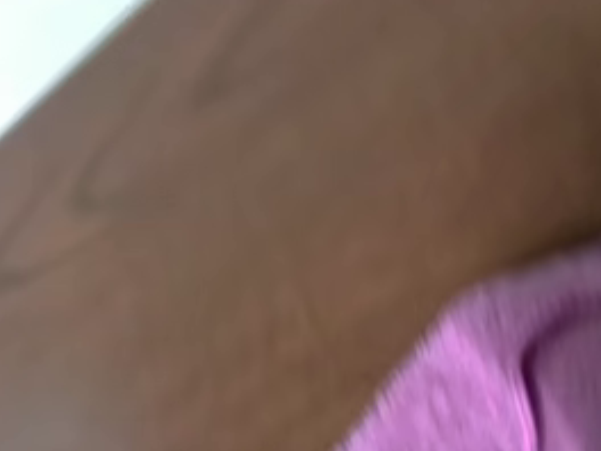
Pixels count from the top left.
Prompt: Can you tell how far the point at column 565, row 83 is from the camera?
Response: ~27.0 centimeters

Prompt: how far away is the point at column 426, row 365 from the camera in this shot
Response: ~24.9 centimeters

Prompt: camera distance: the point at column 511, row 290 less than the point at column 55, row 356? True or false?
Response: true

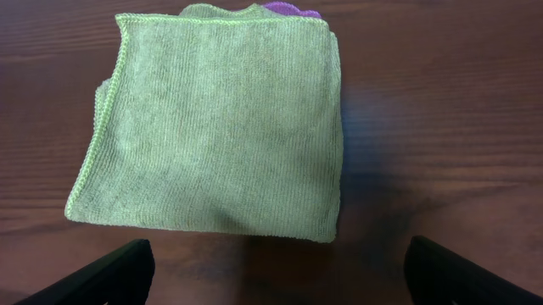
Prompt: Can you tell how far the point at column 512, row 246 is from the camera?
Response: ~15.4 centimeters

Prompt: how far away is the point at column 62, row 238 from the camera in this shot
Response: ~19.7 centimeters

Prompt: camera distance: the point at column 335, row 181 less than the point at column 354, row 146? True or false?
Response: true

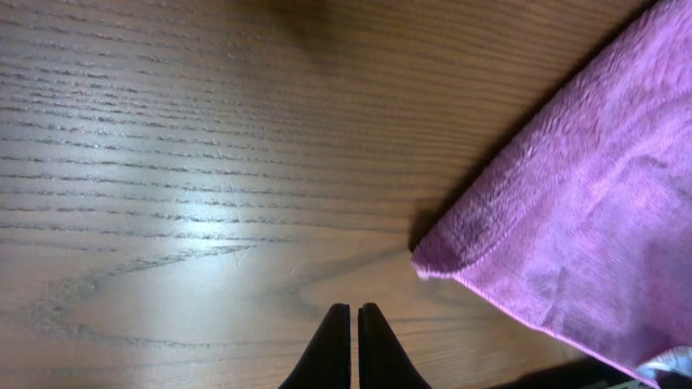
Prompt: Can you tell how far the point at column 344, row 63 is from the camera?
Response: ~14.4 centimeters

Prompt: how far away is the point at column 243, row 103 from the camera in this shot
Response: ~13.9 centimeters

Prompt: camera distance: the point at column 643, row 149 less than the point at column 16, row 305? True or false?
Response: false

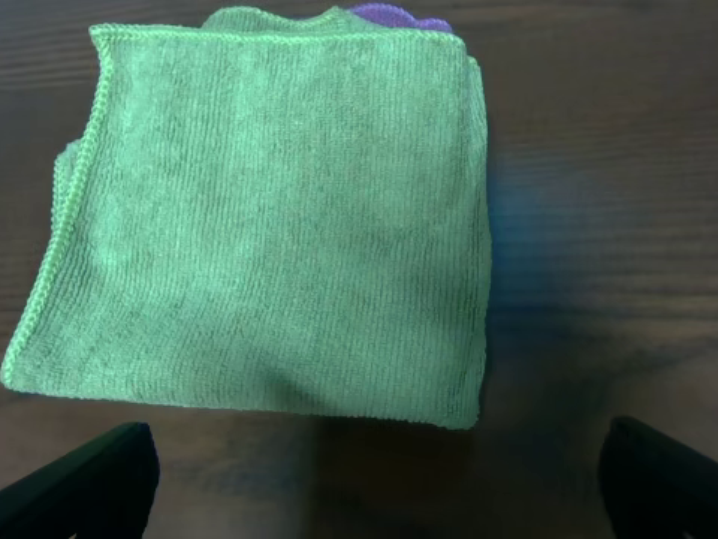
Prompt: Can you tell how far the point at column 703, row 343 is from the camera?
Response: ~16.8 centimeters

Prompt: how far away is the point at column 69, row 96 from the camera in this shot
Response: ~29.5 centimeters

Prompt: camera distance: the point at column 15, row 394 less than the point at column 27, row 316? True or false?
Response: false

